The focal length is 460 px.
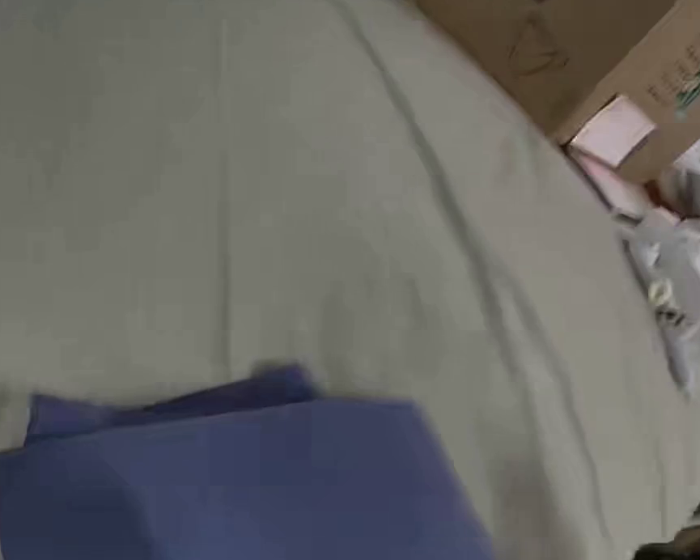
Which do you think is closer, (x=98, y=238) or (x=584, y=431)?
(x=98, y=238)

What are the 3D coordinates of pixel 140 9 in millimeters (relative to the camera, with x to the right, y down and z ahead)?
(-219, -330, 450)

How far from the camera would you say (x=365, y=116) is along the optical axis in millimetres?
475

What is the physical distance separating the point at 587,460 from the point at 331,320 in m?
0.246

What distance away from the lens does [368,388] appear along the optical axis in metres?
0.267

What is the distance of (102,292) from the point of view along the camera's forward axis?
224mm

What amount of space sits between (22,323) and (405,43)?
2.392 ft

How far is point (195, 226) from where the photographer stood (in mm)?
281

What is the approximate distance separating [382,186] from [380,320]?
14.6 centimetres

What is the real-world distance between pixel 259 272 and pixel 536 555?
26.0cm

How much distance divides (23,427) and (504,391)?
1.014 feet

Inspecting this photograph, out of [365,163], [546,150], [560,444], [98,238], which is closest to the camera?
[98,238]

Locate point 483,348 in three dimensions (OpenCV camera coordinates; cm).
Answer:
(10.1, 4.8, 33.9)

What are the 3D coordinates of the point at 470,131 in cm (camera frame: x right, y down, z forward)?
(16.2, -19.9, 59.2)

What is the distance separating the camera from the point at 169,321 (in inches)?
9.15

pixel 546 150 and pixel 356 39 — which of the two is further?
pixel 546 150

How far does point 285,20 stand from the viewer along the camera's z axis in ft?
1.874

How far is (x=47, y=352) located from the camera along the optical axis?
190 mm

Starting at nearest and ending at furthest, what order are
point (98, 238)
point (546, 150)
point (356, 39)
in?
point (98, 238) < point (356, 39) < point (546, 150)

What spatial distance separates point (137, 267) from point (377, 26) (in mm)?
668

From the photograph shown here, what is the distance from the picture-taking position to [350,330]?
28.7cm

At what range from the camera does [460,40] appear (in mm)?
932

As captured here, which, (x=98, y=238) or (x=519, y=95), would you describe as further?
(x=519, y=95)
